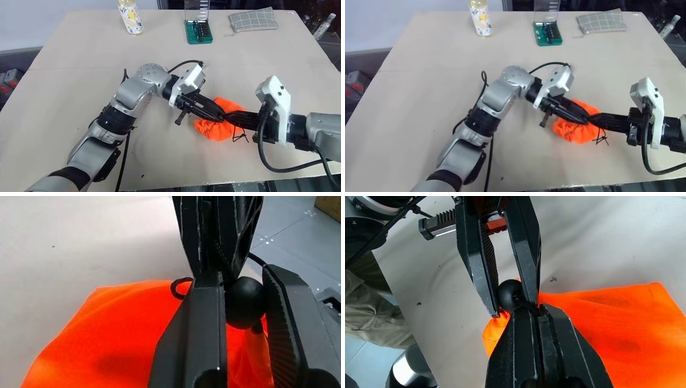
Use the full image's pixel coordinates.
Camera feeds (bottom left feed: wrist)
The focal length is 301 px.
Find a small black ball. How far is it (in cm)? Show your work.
Pixel: (243, 298)
Edges: (245, 277), (245, 328)
Apparent span = 328 - 277 = 51 px
Actual span: about 1.7 cm
Distance from the camera = focal length * actual span / apparent span = 301 * 1.7 / 51 = 10.0 cm
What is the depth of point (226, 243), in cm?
10.4
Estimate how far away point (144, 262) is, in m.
0.302
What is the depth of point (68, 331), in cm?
21.0
